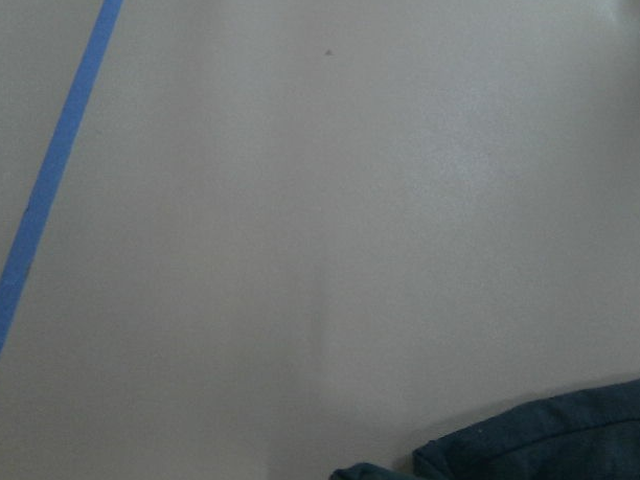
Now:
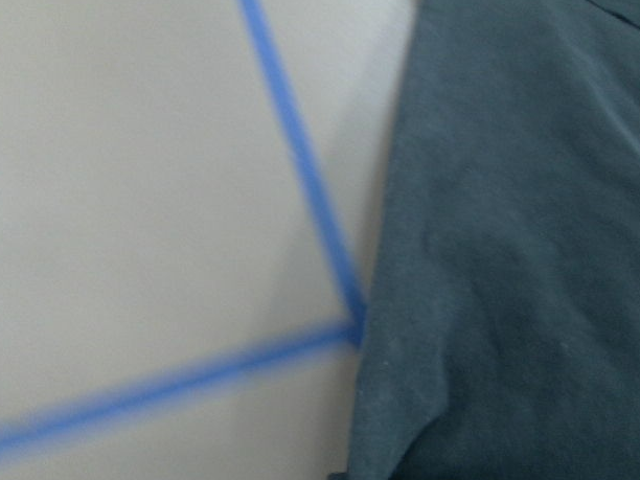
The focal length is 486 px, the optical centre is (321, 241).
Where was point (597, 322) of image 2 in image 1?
out of view
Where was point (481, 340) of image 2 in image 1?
out of view
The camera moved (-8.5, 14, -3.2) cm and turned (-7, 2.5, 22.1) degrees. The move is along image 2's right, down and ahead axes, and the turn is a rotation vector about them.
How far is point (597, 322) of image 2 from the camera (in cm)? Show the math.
Match in image 1: out of view, so can't triangulate
Depth ≈ 20.7 cm
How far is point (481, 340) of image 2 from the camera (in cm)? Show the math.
Match in image 1: out of view, so can't triangulate
Depth ≈ 20.2 cm
